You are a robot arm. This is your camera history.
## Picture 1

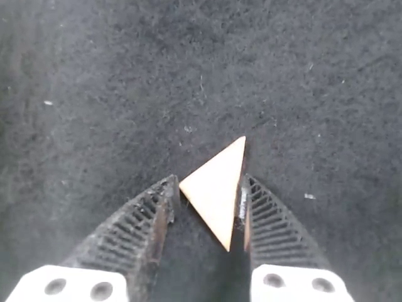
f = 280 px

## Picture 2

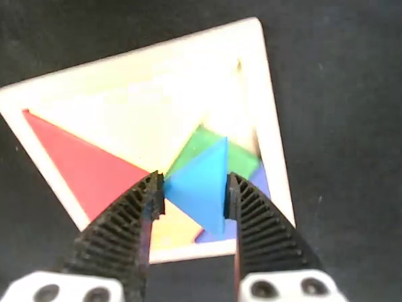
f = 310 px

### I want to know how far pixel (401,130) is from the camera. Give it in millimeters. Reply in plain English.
Approximately 136 millimeters.

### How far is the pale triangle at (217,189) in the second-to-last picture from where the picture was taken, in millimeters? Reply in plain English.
It's about 119 millimeters away.

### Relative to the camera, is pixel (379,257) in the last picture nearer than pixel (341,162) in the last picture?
no

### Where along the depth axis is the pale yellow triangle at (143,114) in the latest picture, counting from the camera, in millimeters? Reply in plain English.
Maybe 141 millimeters.

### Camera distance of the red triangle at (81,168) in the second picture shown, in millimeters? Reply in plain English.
About 160 millimeters.

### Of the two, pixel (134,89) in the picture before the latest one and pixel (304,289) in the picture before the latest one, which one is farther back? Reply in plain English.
It's pixel (134,89) in the picture before the latest one.

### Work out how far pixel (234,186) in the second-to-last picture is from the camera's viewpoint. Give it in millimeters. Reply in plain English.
Maybe 119 millimeters.

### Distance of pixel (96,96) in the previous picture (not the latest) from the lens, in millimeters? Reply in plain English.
It's 122 millimeters away.

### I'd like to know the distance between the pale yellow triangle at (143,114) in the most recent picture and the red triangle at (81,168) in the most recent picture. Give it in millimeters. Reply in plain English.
48 millimeters or so.

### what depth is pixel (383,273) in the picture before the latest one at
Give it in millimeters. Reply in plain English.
It's roughly 127 millimeters from the lens.

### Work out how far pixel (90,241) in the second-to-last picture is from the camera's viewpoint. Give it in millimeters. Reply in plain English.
Pixel (90,241) in the second-to-last picture sits about 89 millimeters away.

